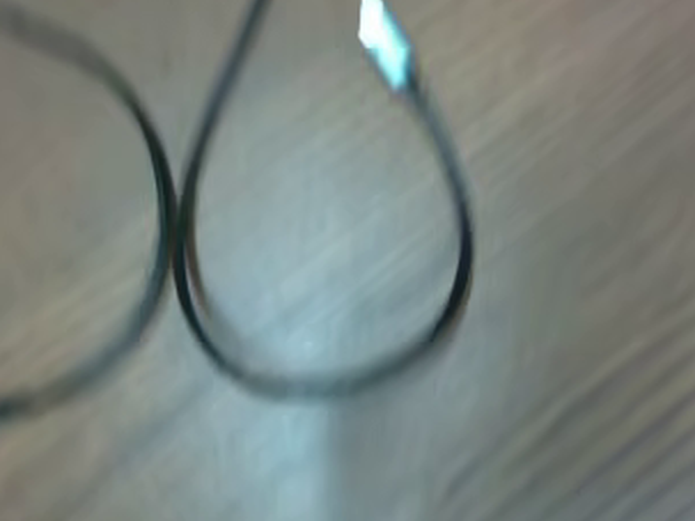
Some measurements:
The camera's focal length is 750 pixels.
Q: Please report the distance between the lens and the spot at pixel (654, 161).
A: 29.2 cm
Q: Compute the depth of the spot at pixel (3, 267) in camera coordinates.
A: 31.1 cm
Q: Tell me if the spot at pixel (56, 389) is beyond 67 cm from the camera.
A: no
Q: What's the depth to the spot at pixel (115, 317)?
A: 30.3 cm
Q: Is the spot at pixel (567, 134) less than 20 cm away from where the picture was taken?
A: no
